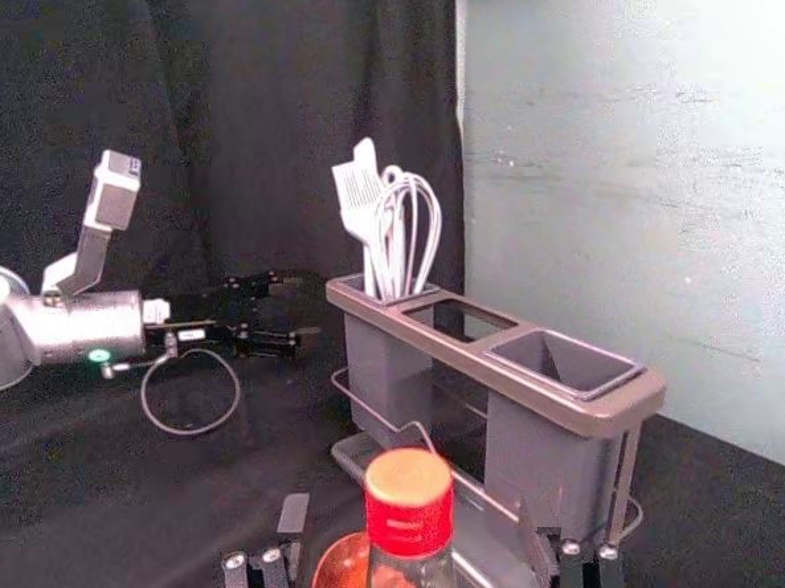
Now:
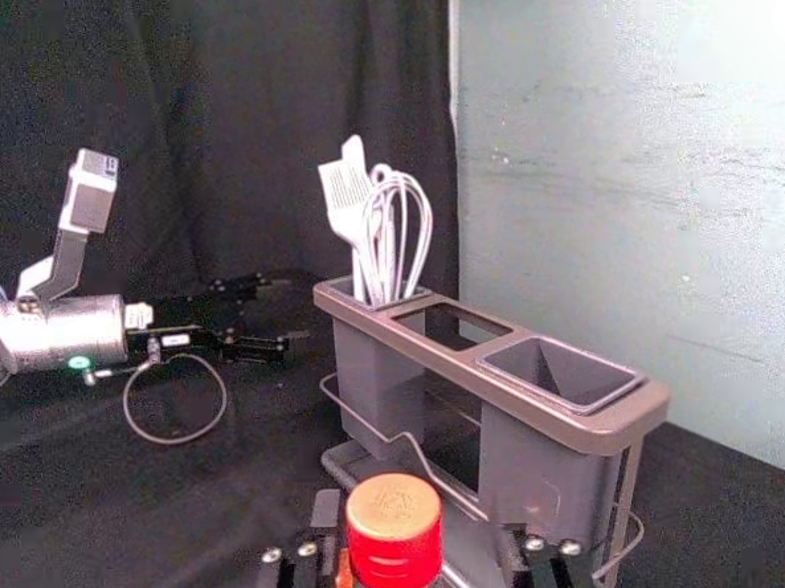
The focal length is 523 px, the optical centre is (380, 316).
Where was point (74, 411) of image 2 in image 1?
[93, 403]
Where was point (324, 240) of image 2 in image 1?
[333, 241]
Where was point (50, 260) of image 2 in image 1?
[74, 256]
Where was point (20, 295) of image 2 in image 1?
[45, 290]
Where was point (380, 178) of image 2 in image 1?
[391, 179]
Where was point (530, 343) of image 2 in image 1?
[534, 336]
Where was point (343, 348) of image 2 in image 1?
[354, 343]
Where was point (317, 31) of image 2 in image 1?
[326, 35]
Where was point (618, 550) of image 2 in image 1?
[618, 532]
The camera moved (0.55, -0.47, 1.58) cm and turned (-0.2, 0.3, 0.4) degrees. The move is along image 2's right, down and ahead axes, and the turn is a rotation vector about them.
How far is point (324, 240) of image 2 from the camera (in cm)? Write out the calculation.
Match in image 1: (333, 241)
Lens distortion: small
Corrected for the turn = (333, 241) rotated by (0.2, -0.3, -0.4) degrees = (330, 239)
Parallax in x = 330 - 324 = 6 px, too small to triangulate
Depth by eye ≈ 97.7 cm
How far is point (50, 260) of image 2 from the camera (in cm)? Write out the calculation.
Match in image 1: (74, 256)
Lens distortion: small
Corrected for the turn = (74, 256) rotated by (0.2, -0.3, -0.4) degrees = (70, 256)
Parallax in x = 70 - 50 = 20 px
Pixels from centre = 70 - 380 = -310 px
Depth = (focal length · move right - pixels from centre · move ahead) / parallax = (523 · 0.55 - (-310) · 1.58) / 20 = (287.65 - (-489.8)) / 20 = 777.45 / 20 = 38.9 cm
